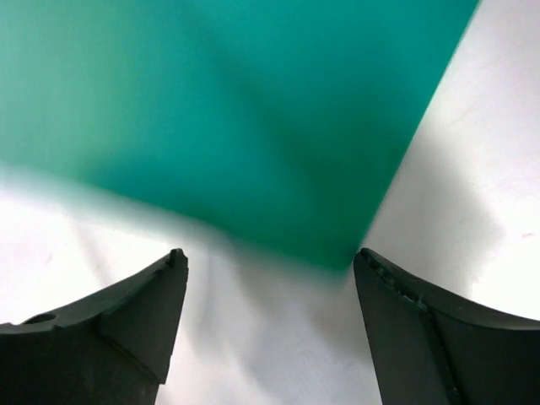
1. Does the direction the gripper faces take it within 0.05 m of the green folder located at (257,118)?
yes
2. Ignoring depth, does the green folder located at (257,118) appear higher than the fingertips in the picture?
yes
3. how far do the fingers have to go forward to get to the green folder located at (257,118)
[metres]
0.066 m
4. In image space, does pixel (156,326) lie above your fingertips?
no
